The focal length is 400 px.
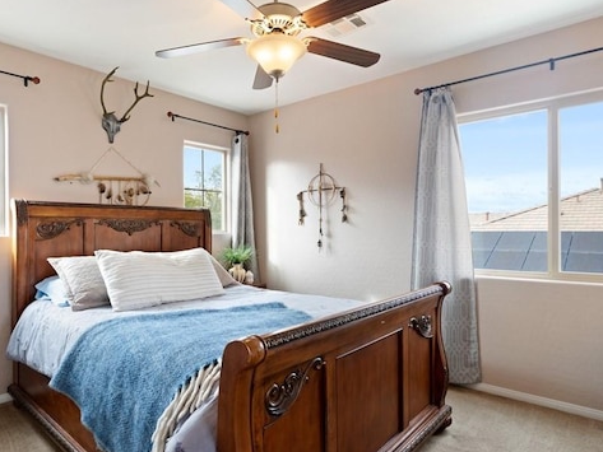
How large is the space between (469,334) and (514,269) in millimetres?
588

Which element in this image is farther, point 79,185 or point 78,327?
point 79,185

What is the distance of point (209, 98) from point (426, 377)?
3215 mm

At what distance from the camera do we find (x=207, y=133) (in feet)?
13.8

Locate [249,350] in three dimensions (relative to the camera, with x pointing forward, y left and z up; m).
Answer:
(1.14, 0.15, -0.36)

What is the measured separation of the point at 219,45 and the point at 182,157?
80.6 inches

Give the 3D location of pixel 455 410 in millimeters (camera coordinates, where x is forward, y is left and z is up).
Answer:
(2811, -1036, -1258)

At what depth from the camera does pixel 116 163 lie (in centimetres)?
336

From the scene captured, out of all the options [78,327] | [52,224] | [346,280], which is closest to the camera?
[78,327]

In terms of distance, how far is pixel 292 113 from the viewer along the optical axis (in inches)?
168

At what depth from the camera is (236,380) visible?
115 cm

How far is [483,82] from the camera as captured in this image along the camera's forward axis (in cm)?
320

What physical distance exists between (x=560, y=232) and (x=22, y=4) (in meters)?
3.80

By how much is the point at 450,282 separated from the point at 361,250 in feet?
2.85

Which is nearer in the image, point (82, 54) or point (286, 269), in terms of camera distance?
point (82, 54)

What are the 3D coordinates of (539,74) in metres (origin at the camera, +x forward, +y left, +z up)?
(2.99, -1.64, 1.05)

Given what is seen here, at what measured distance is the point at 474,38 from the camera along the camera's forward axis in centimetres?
303

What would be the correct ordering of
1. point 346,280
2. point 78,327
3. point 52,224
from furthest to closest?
point 346,280, point 52,224, point 78,327

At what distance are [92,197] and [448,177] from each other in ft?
9.36

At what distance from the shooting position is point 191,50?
206cm

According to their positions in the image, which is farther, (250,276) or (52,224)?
(250,276)

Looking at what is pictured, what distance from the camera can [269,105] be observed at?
4.35 m

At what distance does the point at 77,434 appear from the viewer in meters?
1.92
